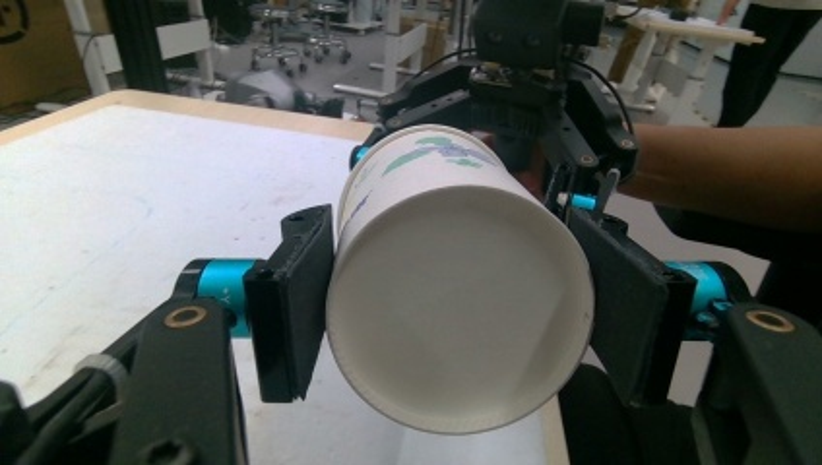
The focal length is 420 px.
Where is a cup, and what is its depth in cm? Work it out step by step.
Pixel: (456, 291)
Edges: (351, 383), (534, 199)
Size in the image = √((534 - 351)² + (383 - 199)²) = 260 px
Real size ≈ 5.2 cm
Depth = focal length · real size / size in the image = 420 · 5.2 / 260 = 8.4 cm
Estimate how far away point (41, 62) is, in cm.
203.2
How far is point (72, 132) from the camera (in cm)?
45.1
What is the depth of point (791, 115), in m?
3.145
